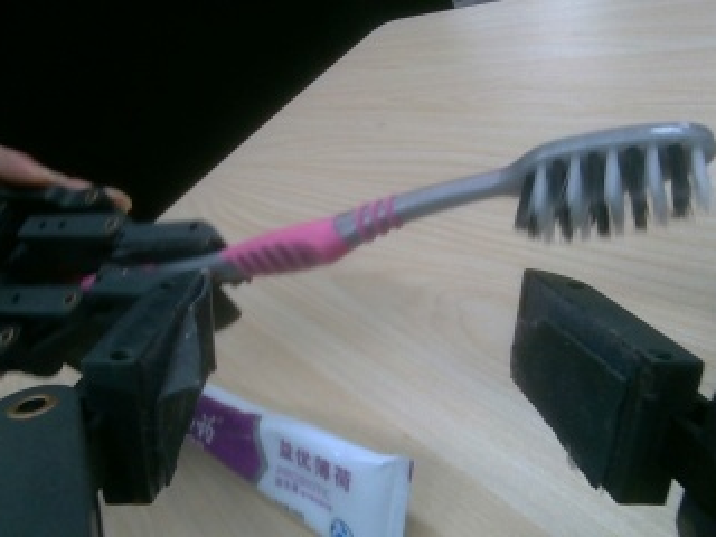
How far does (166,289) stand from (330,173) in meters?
0.325

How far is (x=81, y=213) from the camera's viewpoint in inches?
6.78

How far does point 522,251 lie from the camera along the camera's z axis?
0.256m

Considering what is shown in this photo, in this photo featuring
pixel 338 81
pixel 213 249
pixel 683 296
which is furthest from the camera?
pixel 338 81

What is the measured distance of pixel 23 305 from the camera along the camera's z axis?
0.146 metres

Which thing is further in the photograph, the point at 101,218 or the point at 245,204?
the point at 245,204

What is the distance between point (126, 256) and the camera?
156 mm

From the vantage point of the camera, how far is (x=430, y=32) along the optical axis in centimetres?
53.3

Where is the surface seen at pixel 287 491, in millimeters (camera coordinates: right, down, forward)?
(-29, 92, 198)

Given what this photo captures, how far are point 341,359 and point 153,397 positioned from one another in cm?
19.0

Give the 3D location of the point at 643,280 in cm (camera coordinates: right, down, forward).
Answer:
(12.1, 0.5, 21.7)

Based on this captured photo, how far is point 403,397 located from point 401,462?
0.053 meters

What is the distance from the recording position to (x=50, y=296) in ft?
0.482

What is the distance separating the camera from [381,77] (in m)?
0.502

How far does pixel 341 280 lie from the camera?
0.300 meters

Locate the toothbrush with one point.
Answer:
(473, 195)

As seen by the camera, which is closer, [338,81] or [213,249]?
[213,249]

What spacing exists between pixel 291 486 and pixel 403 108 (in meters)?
0.335
